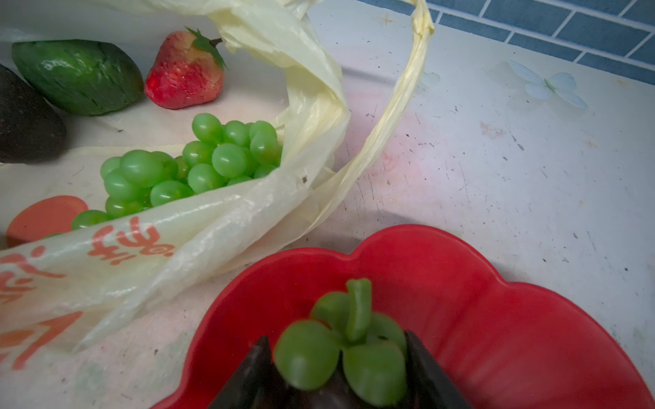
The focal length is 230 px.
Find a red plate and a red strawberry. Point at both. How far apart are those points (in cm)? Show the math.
Red plate: pixel (522, 350), depth: about 13.4 cm
Red strawberry: pixel (185, 78), depth: about 19.8 cm
Offset across the image: about 30.0 cm
Depth offset = 19.8 - 13.4 = 6.4 cm
Distance = sqrt(offset across the image^2 + depth offset^2) = sqrt(30.0^2 + 6.4^2) = 30.7 cm
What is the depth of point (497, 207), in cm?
21.7
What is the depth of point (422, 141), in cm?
24.4
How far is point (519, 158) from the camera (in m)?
0.251
